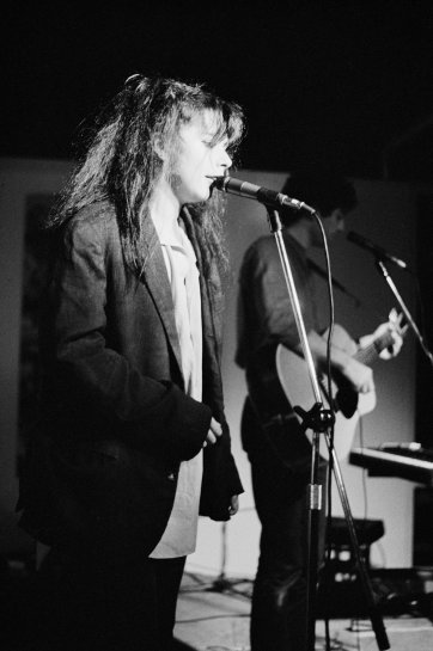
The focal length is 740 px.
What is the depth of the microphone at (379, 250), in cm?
309.2
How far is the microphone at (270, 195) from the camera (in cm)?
193.0
